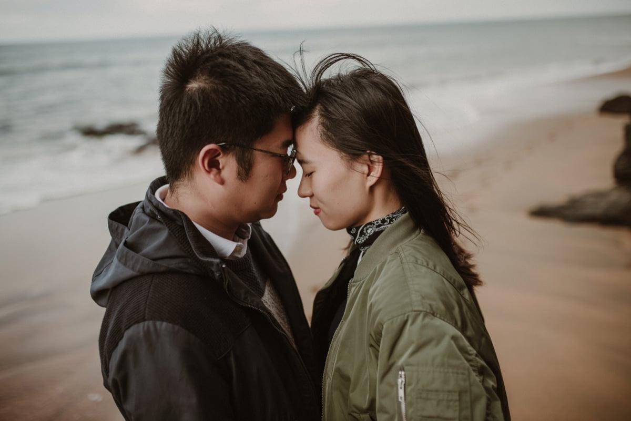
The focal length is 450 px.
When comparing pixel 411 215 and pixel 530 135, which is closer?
pixel 411 215

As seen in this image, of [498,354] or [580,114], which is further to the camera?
[580,114]

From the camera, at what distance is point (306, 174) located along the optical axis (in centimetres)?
203

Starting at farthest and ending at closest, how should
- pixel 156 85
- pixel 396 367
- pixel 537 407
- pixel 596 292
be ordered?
pixel 156 85 → pixel 596 292 → pixel 537 407 → pixel 396 367

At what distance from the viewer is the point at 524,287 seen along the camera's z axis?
4332 mm

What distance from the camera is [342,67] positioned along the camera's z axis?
2.13 meters

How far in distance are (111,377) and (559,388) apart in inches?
119

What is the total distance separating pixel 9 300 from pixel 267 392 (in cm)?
406

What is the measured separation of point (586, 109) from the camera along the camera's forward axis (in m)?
12.6

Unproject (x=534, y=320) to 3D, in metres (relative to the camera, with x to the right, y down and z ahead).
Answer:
(1.87, 0.94, 3.87)

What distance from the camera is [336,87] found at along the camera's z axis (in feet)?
6.43

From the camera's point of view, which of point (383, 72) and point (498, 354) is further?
point (498, 354)

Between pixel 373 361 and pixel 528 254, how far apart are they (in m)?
3.86

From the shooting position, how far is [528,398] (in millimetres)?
3129

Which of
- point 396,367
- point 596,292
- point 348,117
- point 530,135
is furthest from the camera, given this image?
point 530,135

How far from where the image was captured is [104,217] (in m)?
6.48

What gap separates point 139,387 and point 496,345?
9.94 feet

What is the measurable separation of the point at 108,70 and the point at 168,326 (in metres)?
27.3

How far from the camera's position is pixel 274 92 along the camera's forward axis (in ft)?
6.22

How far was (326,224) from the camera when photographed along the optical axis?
2.08 m

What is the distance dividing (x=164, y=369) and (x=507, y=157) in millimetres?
8419

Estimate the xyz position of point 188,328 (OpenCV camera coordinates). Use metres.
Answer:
(-0.41, 0.39, 1.48)

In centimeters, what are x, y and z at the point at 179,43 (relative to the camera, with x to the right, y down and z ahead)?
(-57, -70, 191)
